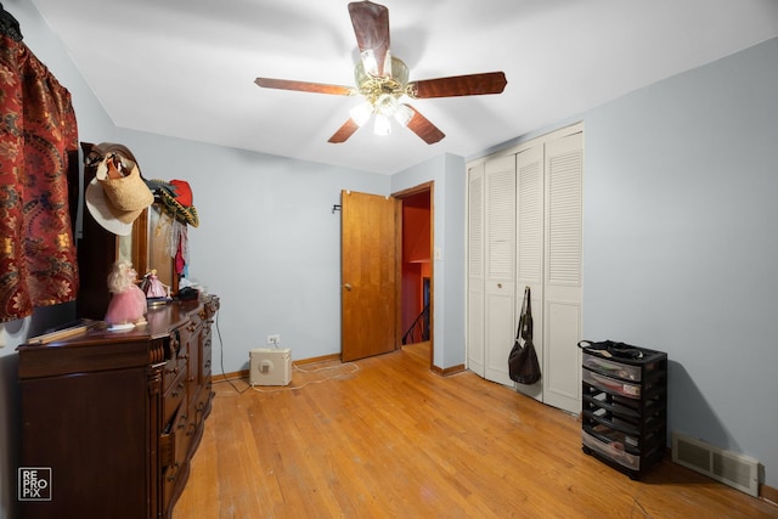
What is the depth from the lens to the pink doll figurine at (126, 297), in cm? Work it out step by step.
Edge pixels: (128, 261), (123, 325)
Physical size parallel to the image plane ≈ 29.0 cm
Apparent size = √((128 − 123)² + (325 − 261)²) = 64 px
Focal length ≈ 290 px
Depth = focal length × physical size / apparent size = 290 × 29.0 / 64 = 131.4 cm
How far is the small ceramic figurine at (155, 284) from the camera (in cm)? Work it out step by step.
Edge pixels: (140, 286), (169, 287)
Physical size parallel to the image plane ≈ 18.3 cm
Apparent size = √((169 − 140)² + (287 − 286)²) = 29 px
Depth = focal length × physical size / apparent size = 290 × 18.3 / 29 = 183.0 cm
